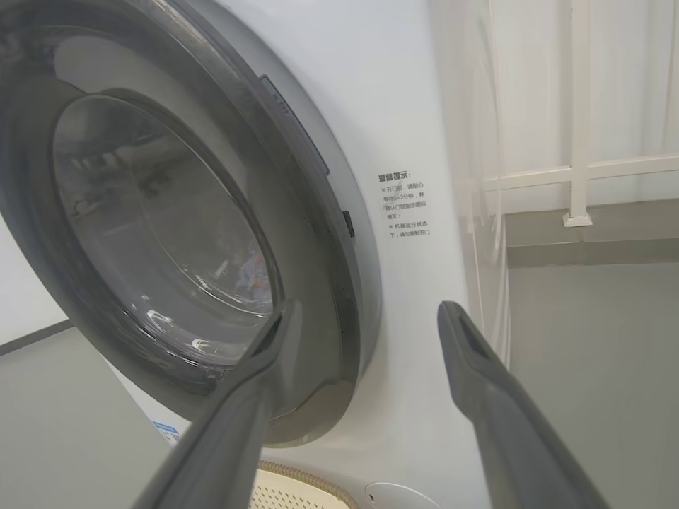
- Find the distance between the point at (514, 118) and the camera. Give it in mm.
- 1018 mm
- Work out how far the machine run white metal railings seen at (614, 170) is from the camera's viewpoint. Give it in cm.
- 93.9 cm
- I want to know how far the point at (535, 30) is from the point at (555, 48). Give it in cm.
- 7.0 cm
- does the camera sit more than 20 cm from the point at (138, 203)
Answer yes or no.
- yes
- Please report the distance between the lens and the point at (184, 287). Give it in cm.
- 50.1 cm
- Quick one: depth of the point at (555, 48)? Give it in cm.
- 91.2 cm
